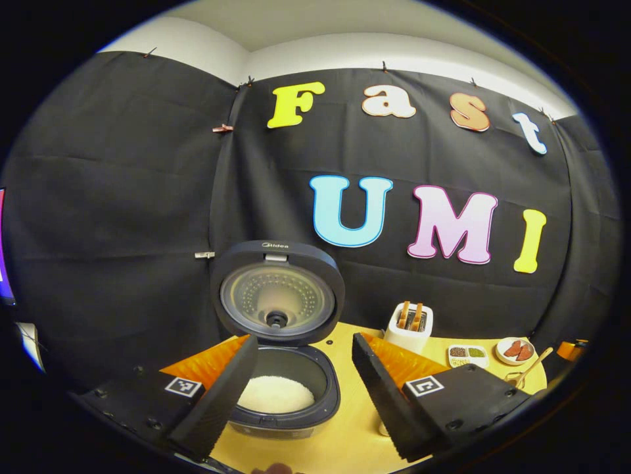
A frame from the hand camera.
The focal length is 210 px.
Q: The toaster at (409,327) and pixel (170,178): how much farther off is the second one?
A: approximately 9.8 inches
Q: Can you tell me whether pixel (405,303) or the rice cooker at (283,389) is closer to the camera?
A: the rice cooker at (283,389)
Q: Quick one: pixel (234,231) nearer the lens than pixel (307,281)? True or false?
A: false
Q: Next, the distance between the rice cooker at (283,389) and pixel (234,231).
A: approximately 32.7 inches
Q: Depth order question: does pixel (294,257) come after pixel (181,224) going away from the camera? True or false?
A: false
